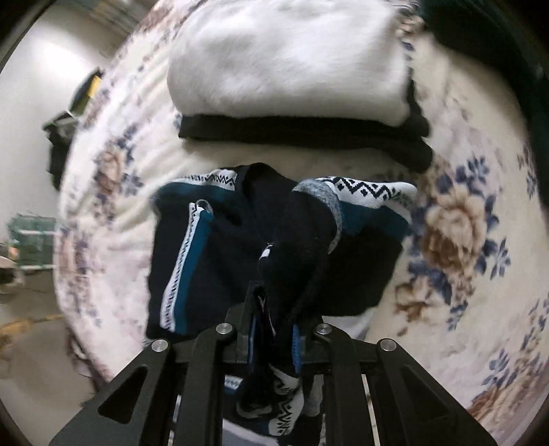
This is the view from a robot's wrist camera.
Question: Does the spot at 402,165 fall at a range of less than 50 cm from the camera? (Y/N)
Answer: Y

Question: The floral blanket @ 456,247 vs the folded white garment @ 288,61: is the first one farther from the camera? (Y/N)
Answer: Y

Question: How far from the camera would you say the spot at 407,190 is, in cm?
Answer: 11.4 cm

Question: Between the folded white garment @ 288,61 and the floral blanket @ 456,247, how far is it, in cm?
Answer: 28.0 cm

